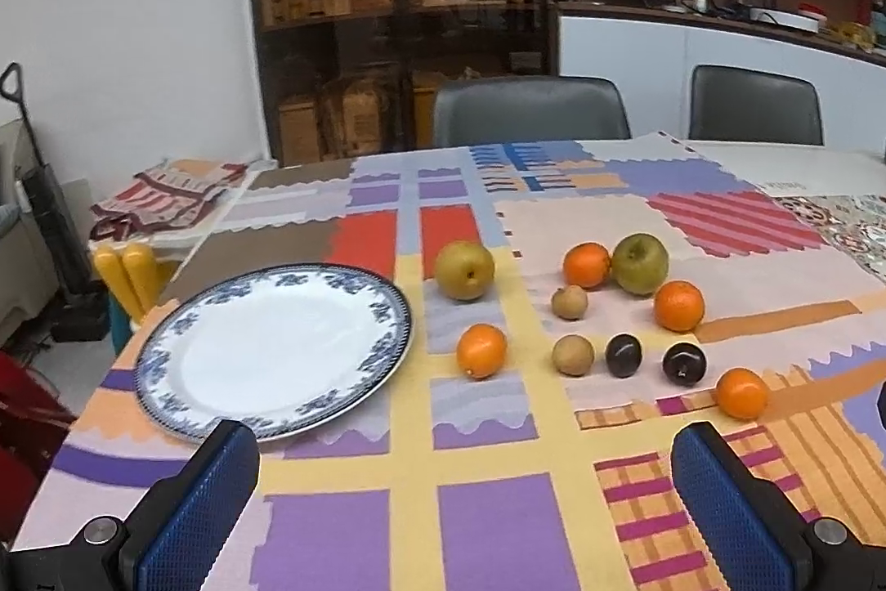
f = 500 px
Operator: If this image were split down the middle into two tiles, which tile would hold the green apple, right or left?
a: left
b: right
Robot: b
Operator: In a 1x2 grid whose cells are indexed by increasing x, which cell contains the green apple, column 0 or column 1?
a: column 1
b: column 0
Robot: a
